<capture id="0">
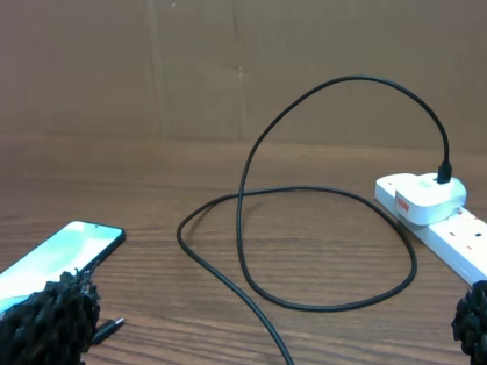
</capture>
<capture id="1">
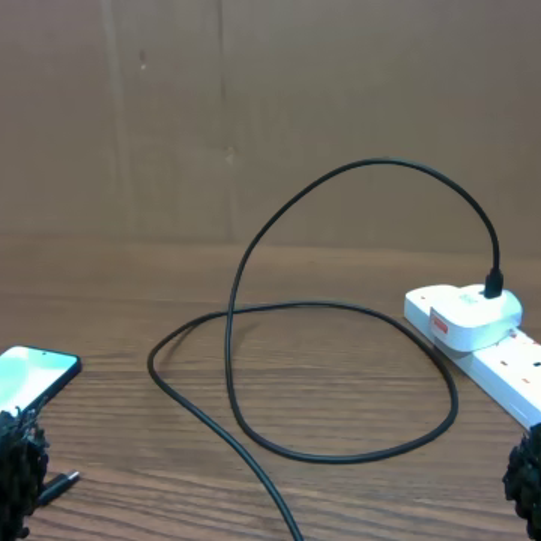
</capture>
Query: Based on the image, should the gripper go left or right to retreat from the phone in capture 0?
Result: Right.
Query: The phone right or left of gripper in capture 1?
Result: Left.
